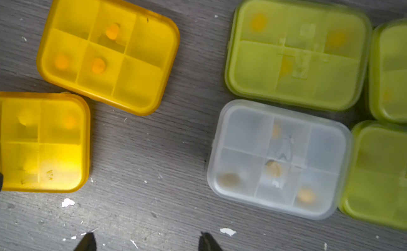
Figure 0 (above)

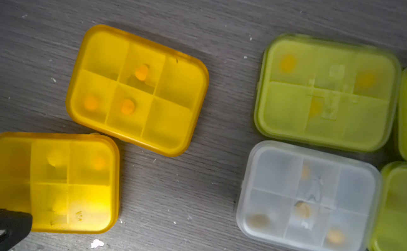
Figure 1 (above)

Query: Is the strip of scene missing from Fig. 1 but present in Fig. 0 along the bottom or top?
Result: bottom
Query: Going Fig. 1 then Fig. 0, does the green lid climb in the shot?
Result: yes
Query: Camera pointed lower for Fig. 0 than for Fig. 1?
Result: yes
